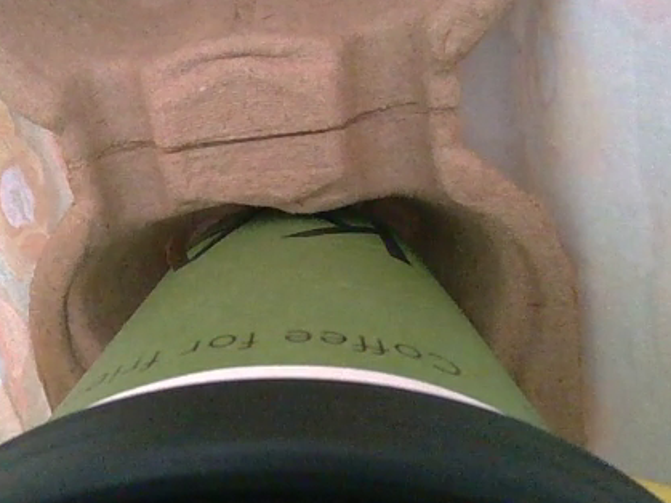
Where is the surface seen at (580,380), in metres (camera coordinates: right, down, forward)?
(0.061, 0.032, 0.163)

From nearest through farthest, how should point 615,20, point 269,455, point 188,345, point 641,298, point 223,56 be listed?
point 269,455 → point 188,345 → point 223,56 → point 615,20 → point 641,298

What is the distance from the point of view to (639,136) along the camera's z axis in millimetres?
148

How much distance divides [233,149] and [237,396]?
0.072 metres

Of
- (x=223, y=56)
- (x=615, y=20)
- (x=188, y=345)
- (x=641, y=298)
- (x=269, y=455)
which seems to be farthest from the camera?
(x=641, y=298)

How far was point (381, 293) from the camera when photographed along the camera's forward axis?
8.6 centimetres

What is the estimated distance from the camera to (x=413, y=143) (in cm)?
12.5

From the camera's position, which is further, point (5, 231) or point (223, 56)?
point (5, 231)

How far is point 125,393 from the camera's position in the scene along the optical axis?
0.205 feet

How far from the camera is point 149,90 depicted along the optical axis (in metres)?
0.115

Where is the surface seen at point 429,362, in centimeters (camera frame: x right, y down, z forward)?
(1.0, 1.2, 6.9)

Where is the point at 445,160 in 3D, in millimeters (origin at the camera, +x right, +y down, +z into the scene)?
(22, -18, 128)

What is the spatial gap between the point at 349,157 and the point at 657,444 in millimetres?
124

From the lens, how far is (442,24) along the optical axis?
0.118 meters

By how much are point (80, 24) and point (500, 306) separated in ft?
0.362

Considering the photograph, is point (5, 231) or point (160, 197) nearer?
point (160, 197)

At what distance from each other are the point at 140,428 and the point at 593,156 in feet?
0.422

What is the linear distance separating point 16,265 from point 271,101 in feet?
0.304

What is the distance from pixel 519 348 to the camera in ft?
0.513

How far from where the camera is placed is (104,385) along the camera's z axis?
0.067 metres

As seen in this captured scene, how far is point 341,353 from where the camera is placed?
0.215 ft

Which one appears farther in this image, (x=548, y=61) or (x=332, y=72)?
(x=548, y=61)
